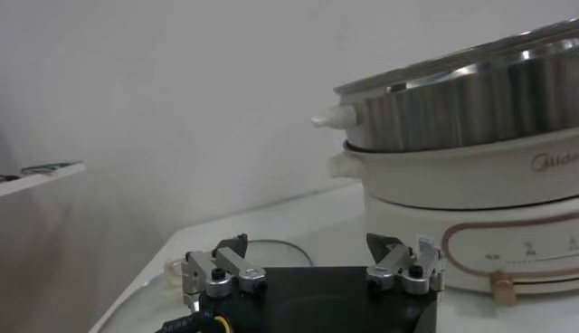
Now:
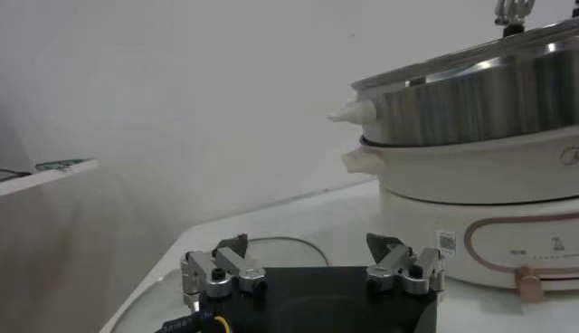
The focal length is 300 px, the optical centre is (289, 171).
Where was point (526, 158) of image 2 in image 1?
[499, 165]
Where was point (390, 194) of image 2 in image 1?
[373, 198]
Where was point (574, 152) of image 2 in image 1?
[544, 159]
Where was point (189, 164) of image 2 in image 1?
[179, 166]
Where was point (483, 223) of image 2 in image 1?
[459, 228]
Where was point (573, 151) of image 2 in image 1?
[542, 158]
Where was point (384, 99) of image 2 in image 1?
[365, 105]
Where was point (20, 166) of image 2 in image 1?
[9, 169]
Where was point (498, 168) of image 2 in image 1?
[473, 174]
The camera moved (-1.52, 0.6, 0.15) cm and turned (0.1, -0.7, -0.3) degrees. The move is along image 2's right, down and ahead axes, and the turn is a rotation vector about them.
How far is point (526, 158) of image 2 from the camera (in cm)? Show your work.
In image 1: (499, 165)
Lens distortion: small
Corrected for the turn = (499, 165) rotated by (-0.1, 0.7, 0.3) degrees = (505, 167)
Disparity in x = 505 − 526 = -21 px
Pixels from centre = 505 − 289 = 216 px
Depth = (focal length × move right − pixels from centre × move ahead) / disparity = (300 × (-1.52) − 216 × 0.15) / (-21) = (-456 − 32.4) / (-21) = -488.4 / (-21) = 23.3 cm
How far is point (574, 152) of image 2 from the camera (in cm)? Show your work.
In image 1: (544, 159)
Lens distortion: small
Corrected for the turn = (544, 159) rotated by (-0.1, 0.7, 0.3) degrees = (550, 161)
Disparity in x = 550 − 574 = -24 px
Pixels from centre = 550 − 289 = 261 px
Depth = (focal length × move right − pixels from centre × move ahead) / disparity = (300 × (-1.52) − 261 × 0.15) / (-24) = (-456 − 39.15) / (-24) = -495.15 / (-24) = 20.6 cm
